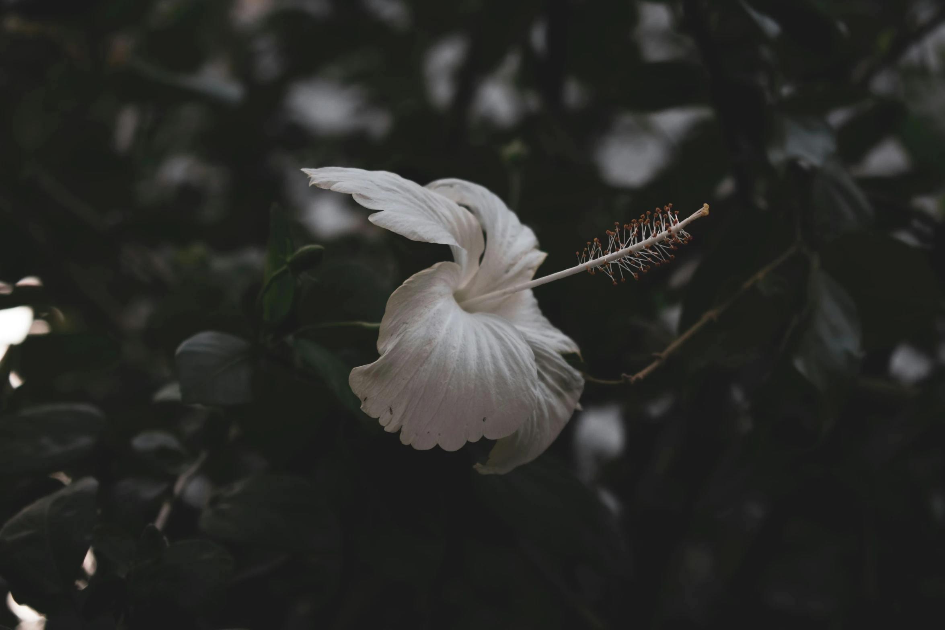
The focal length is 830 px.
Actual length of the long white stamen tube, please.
9 centimetres

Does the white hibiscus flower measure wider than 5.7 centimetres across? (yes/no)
yes

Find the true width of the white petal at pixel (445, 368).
5 centimetres

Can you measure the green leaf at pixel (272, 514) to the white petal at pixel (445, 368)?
9 centimetres

